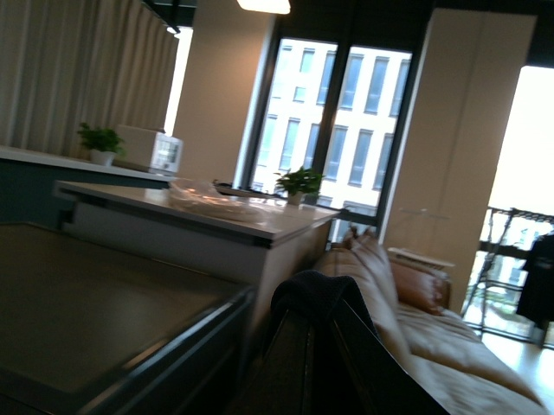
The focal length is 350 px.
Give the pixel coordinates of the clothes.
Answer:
[316,298]

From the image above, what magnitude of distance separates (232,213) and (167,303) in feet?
1.056

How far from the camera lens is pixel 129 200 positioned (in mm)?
848

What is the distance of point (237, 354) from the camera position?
2.320ft

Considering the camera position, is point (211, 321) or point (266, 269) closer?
point (211, 321)

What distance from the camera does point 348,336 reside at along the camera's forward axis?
7.5 cm

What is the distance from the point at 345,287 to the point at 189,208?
2.527 ft

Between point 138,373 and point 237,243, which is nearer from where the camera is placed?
point 138,373

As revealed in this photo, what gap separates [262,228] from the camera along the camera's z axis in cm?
80.1

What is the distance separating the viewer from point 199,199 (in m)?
0.884

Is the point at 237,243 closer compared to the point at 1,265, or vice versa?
the point at 1,265

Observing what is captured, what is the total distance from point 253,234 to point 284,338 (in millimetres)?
714

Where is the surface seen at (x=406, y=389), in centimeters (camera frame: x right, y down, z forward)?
(2.4, 3.3, 6.3)

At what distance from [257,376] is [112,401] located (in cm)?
32.2

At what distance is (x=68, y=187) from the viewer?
0.876 metres

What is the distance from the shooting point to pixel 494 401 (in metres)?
1.280

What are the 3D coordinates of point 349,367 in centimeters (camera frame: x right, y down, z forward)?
(1.5, 3.2, 7.0)

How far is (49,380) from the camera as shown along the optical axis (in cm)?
31.5
